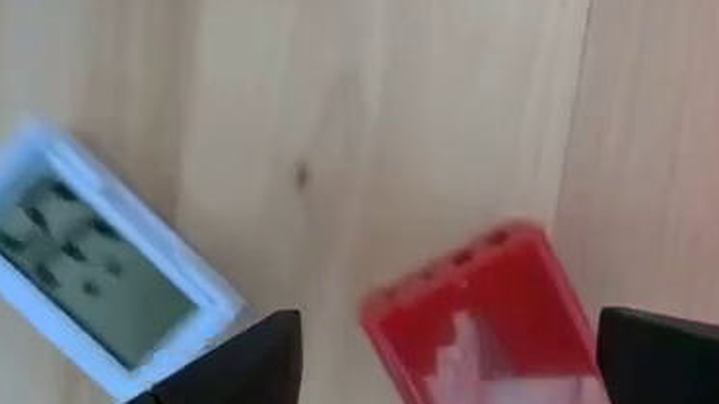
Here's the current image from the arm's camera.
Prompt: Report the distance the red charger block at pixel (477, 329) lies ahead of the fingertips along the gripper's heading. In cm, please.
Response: approximately 3.9 cm

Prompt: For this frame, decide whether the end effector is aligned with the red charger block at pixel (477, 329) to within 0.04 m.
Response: yes

